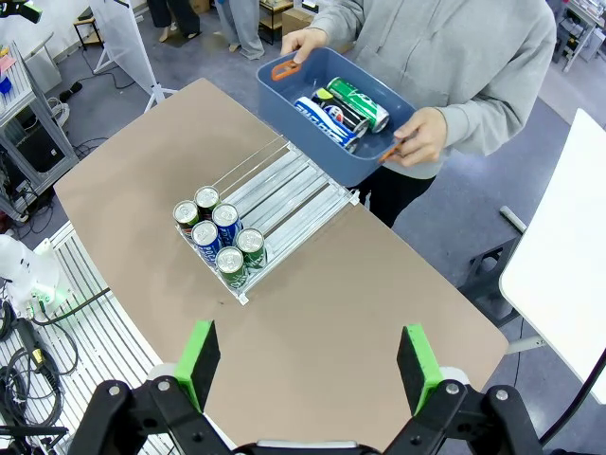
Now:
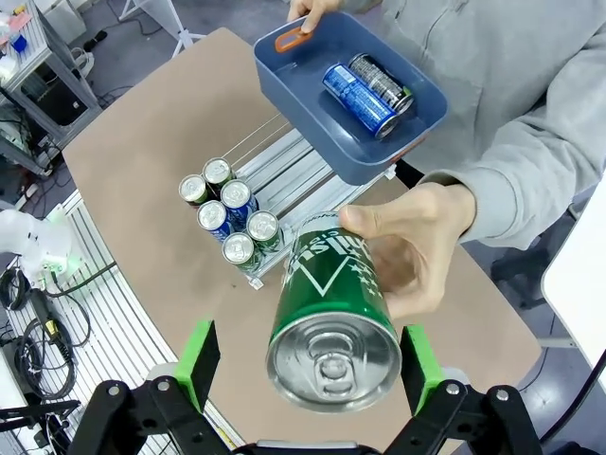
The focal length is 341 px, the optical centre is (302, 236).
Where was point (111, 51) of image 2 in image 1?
[85, 103]
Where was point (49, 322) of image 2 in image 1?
[36, 351]
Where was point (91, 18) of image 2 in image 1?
[66, 69]
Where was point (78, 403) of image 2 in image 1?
[66, 430]
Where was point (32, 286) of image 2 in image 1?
[18, 316]
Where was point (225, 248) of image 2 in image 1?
[218, 261]
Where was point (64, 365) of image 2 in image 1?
[50, 394]
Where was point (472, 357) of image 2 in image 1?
[445, 353]
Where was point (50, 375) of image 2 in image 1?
[35, 405]
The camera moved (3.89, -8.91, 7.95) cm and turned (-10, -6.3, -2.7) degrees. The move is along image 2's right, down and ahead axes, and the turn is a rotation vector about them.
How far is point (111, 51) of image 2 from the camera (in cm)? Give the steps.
Match in image 1: (85, 103)
Lens distortion: too large to triangulate
Depth: about 196.9 cm
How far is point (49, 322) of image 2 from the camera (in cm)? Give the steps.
Match in image 1: (36, 351)
Lens distortion: too large to triangulate
Depth: about 75.6 cm
